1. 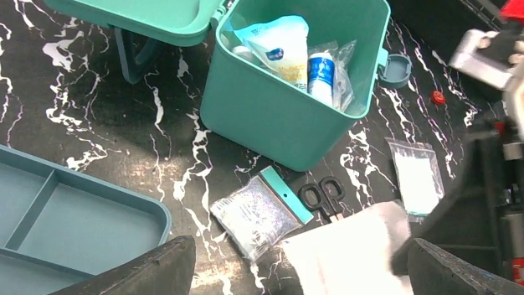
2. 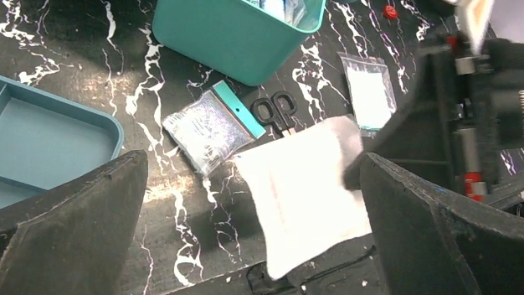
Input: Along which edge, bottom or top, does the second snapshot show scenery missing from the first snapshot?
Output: bottom
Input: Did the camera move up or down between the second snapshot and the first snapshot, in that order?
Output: up
